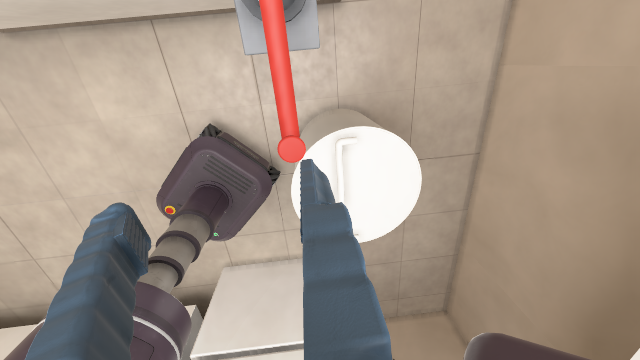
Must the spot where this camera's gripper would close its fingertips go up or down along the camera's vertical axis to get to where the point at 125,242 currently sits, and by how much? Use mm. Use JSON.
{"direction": "down", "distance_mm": 35}

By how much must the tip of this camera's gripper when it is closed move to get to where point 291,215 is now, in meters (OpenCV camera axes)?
(-0.159, 0.214, 1.267)

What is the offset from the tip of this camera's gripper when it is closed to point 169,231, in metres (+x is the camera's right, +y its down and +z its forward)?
(-0.496, 0.174, 0.624)

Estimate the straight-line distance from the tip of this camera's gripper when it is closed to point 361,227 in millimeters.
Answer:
816

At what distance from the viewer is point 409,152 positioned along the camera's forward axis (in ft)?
2.760

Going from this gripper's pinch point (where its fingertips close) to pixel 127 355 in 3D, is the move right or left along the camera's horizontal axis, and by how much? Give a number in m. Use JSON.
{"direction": "left", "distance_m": 0.064}

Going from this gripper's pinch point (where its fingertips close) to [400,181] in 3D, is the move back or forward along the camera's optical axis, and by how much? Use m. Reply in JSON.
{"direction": "forward", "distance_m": 0.695}

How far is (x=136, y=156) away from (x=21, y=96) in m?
0.498

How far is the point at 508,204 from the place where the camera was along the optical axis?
120.8cm

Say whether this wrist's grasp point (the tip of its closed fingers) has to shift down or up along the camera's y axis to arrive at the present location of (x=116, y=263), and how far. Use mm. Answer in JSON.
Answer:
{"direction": "down", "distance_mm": 43}

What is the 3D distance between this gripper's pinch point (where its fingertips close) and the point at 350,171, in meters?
0.675

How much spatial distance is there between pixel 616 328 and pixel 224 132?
166.1 centimetres

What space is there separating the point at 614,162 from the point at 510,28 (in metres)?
0.707

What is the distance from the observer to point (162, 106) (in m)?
1.145

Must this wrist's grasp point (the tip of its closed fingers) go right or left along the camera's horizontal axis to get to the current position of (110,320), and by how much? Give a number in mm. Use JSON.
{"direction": "left", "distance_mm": 72}

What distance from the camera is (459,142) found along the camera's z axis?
4.377 feet

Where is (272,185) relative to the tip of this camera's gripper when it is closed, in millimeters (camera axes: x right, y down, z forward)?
(-230, 28, 1043)

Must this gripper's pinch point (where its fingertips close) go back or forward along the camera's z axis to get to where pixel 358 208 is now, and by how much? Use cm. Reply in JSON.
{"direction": "forward", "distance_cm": 73.3}

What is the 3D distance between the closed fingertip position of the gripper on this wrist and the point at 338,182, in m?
0.658

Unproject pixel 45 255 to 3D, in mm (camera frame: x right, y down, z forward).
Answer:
(-1655, 455, 1457)
